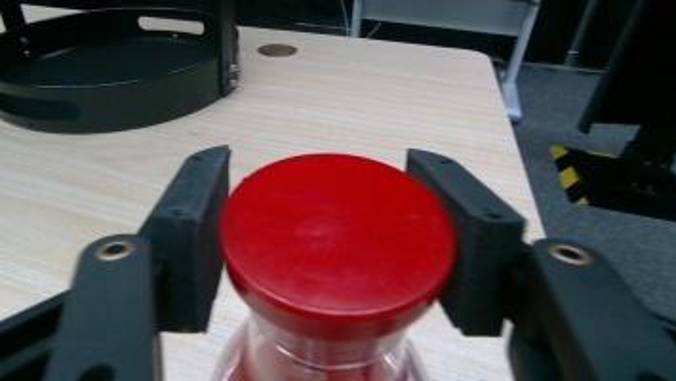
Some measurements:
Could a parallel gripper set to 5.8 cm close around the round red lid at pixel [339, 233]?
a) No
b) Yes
b) Yes
